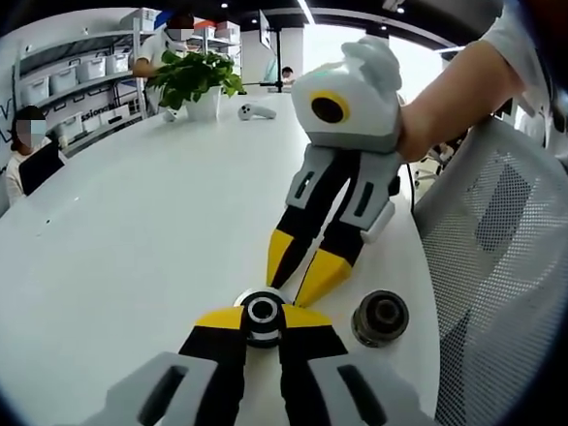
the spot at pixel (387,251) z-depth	19.1cm
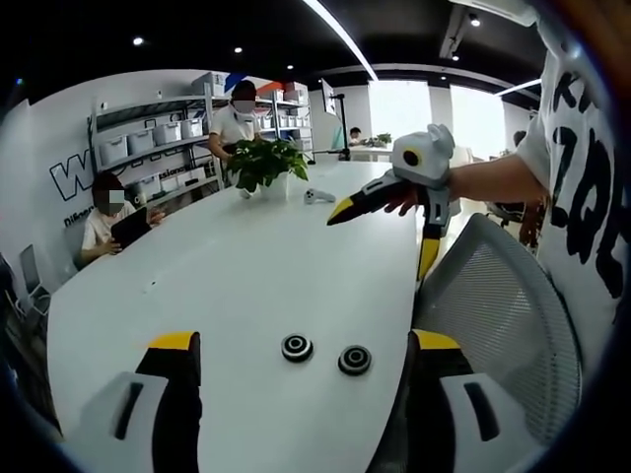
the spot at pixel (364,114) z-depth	449.6cm
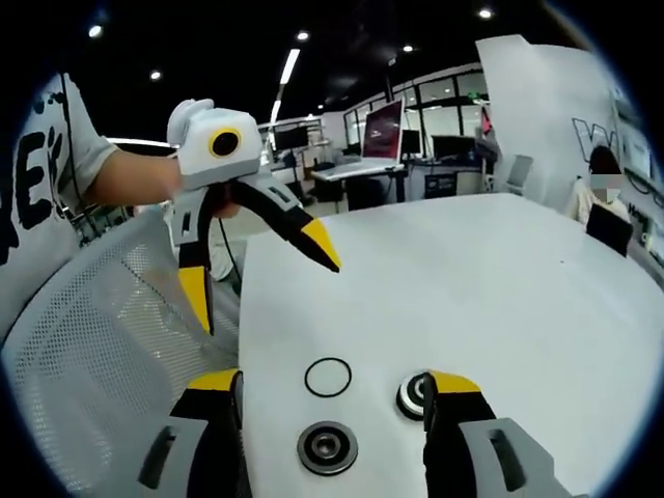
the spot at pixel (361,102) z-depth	400.4cm
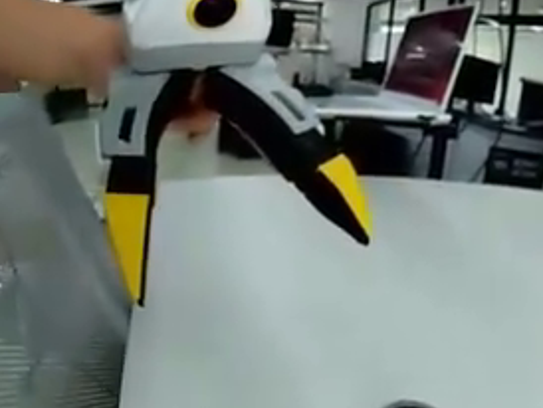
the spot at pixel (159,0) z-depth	18.2cm
